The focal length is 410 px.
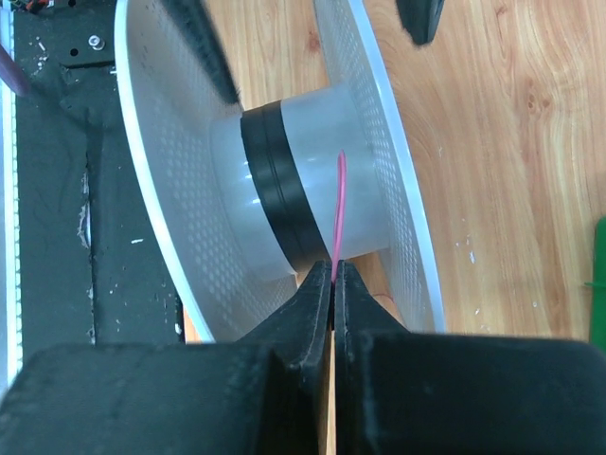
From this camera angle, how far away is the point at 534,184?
11.00 inches

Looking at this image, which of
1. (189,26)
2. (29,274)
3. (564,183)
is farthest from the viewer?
(29,274)

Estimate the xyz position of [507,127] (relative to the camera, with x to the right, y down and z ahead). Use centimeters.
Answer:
(15.0, -7.3, 28.5)

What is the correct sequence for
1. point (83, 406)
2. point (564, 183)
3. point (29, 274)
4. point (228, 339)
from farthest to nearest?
point (29, 274) > point (564, 183) > point (228, 339) > point (83, 406)

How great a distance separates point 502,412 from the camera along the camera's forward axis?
0.097 ft

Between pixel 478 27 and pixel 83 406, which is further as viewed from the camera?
pixel 478 27

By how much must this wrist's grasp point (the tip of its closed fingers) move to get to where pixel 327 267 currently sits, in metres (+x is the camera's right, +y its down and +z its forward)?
(0.003, -0.004, -0.011)

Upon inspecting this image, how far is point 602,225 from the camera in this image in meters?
0.263

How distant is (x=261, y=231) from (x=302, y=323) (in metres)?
0.080

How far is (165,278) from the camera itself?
306mm

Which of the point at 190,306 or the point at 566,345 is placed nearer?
the point at 566,345

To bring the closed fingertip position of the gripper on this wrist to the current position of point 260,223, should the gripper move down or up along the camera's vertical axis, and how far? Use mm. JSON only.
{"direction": "up", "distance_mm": 19}

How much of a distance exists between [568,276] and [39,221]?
38.8 centimetres

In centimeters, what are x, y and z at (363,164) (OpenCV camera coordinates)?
(2.3, -2.4, 15.6)

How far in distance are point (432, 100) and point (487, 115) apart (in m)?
0.042

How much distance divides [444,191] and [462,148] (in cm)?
3.4

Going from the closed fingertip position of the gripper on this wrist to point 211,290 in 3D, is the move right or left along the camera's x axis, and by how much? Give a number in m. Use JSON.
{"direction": "left", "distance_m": 0.033}

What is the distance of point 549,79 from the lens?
0.284 metres

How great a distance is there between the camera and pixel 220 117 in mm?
173

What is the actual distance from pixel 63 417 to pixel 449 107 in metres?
0.306

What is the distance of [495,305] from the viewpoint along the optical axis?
0.276m

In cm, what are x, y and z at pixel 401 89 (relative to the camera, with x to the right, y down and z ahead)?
(7.4, -10.3, 29.7)

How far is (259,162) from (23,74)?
10.63 inches

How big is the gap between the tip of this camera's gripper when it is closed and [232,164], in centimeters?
5.4

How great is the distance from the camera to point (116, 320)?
306 millimetres

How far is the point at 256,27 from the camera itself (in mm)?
315

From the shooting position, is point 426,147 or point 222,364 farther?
point 426,147
